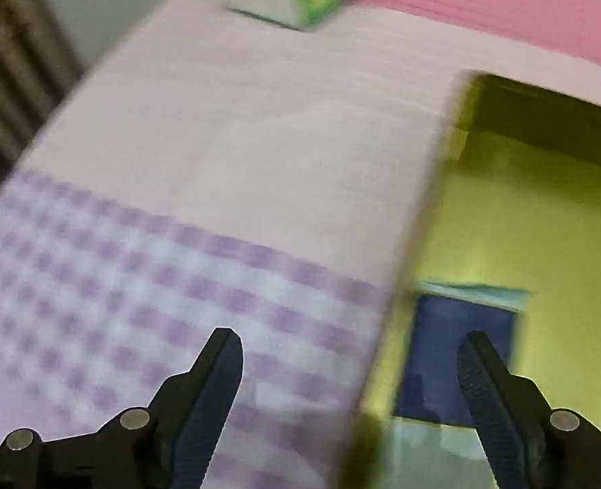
1. What's the depth of the surface at [166, 432] in this frame? No need to be exact.
7cm
2. what depth is the surface at [349, 139] at
No need to be exact.
26cm
3. How much distance separates the camera from the surface at [55, 242]? No need to be exact.
26cm
4. What's the distance from my viewpoint to the surface at [414, 326]? No need to be exact.
18cm
